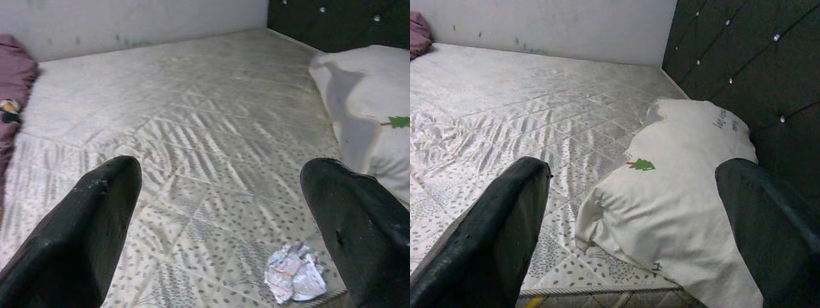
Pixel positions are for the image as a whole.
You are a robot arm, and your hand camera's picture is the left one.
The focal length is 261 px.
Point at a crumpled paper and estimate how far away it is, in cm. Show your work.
Position in the image: (297, 281)
Edges: (264, 276), (324, 268)
Span in the image = √((324 − 264)² + (276 − 268)²) = 61 px
Real span ≈ 9.6 cm
Distance from the camera = focal length × real span ÷ span in the image = 261 × 9.6 ÷ 61 = 41.1 cm
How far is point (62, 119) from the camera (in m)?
0.801
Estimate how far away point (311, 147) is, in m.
0.649
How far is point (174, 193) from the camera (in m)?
0.547
